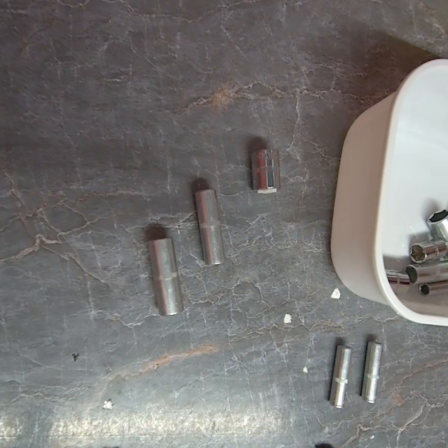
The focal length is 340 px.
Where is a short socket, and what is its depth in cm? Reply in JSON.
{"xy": [424, 252], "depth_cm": 29.3}
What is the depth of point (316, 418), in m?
0.28
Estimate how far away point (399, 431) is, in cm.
31.7
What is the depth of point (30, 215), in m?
0.21
